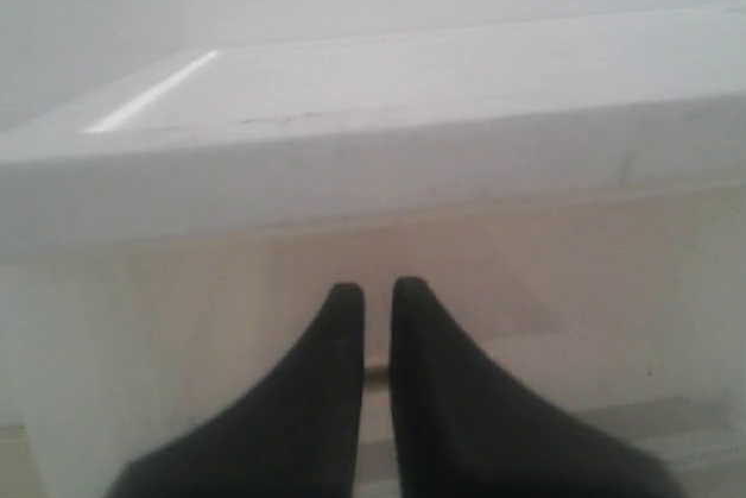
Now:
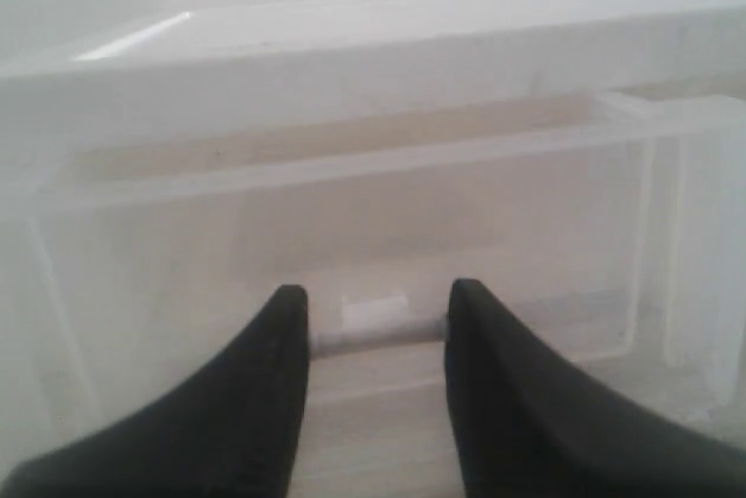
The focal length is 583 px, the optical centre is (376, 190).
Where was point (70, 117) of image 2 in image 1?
[78, 205]
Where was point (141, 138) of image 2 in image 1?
[159, 229]
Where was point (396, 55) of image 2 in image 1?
[456, 138]
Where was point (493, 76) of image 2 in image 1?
[568, 162]
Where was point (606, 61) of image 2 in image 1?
[700, 145]
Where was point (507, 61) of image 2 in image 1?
[586, 145]
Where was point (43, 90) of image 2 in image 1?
[47, 176]
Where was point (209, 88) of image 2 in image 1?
[239, 175]
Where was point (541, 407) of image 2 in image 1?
on the gripper
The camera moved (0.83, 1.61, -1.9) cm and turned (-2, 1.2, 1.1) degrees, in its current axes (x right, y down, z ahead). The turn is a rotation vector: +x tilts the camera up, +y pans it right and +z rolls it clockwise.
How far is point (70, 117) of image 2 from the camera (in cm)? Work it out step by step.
In image 1: (78, 205)
Lens distortion: small
With the camera's turn undone = (78, 205) rotated by (2, -1.2, -1.1) degrees = (63, 191)
Disparity in y = 191 - 117 = 74 px
Pixels from centre = 191 - 190 = 1 px
Depth = (focal length × move down - pixels from centre × move ahead) / disparity = (583 × 1.61 - 1 × (-1.9)) / 74 = (938.63 - (-1.9)) / 74 = 940.53 / 74 = 12.7 cm
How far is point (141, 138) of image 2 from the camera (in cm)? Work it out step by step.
In image 1: (159, 229)
Lens distortion: small
With the camera's turn undone = (159, 229) rotated by (2, -1.2, -1.1) degrees = (146, 213)
Disparity in y = 213 - 138 = 75 px
Pixels from centre = 213 - 190 = 23 px
Depth = (focal length × move down - pixels from centre × move ahead) / disparity = (583 × 1.61 - 23 × (-1.9)) / 75 = (938.63 - (-43.7)) / 75 = 982.33 / 75 = 13.1 cm
